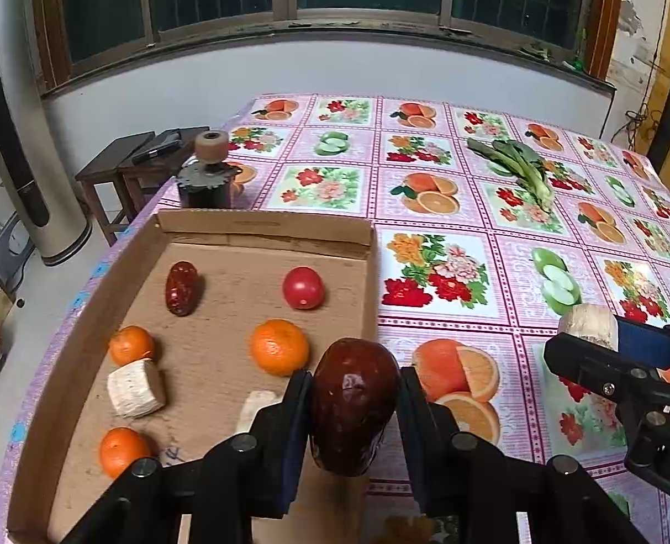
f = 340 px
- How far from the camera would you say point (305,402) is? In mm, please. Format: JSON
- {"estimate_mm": 101}
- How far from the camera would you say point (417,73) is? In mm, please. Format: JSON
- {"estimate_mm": 1117}
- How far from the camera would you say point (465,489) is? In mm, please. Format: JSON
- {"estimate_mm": 59}
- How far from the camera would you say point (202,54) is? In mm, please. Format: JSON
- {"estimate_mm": 1120}
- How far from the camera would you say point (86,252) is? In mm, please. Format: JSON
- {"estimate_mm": 1483}
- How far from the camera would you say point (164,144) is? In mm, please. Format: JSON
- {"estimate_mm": 1155}
